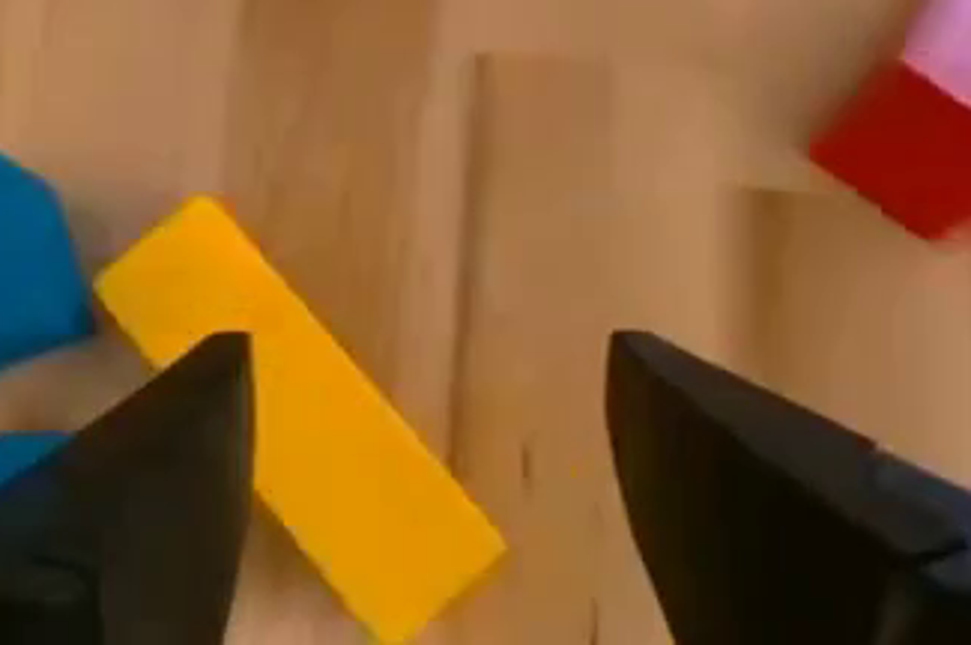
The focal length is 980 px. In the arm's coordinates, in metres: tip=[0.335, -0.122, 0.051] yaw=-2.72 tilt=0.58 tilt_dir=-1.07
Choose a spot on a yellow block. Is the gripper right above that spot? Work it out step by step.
Yellow block: pixel (368, 500)
Going straight down, the gripper lands at: (431, 387)
Error right in the image ≈ -0.010 m
Error up in the image ≈ -0.017 m
Image right, in the arm's axes = (cos(yaw), sin(yaw)) = (cos(-2.72), sin(-2.72)) = (-0.912, -0.409)
Image up, in the arm's axes = (-sin(yaw), cos(yaw)) = (0.409, -0.912)
Move = error right × image right + error up × image up = -0.010 × (-0.912, -0.409) + (-0.017) × (0.409, -0.912) = (0.002, 0.020) m
Goal = tip + move = (0.335, -0.122) + (0.002, 0.020) = (0.337, -0.102) m
Length of the move = √(0.002² + 0.020²) = 0.02010 m
Lined up (within 0.02 m)? 0.02010 ≥ 0.02, so no
